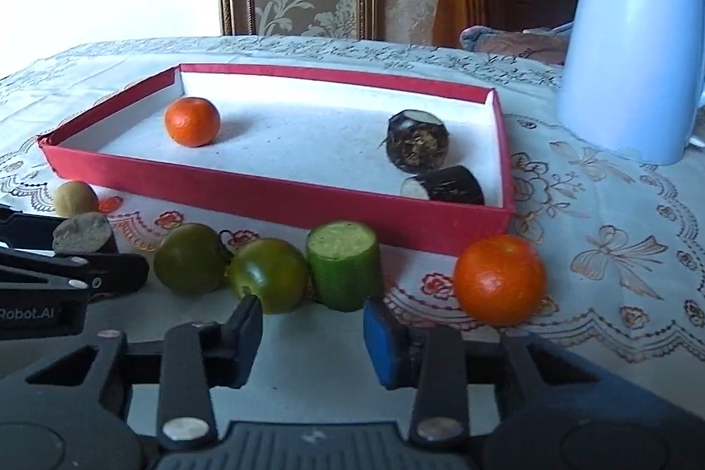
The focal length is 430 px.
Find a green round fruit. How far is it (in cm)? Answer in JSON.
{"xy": [269, 271], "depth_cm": 17.9}
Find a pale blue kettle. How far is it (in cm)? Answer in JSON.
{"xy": [637, 84], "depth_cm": 29.1}
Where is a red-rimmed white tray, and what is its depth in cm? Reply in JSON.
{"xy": [298, 155], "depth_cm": 31.5}
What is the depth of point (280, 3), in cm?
98.4
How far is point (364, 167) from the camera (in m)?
0.297
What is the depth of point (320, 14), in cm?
103.8
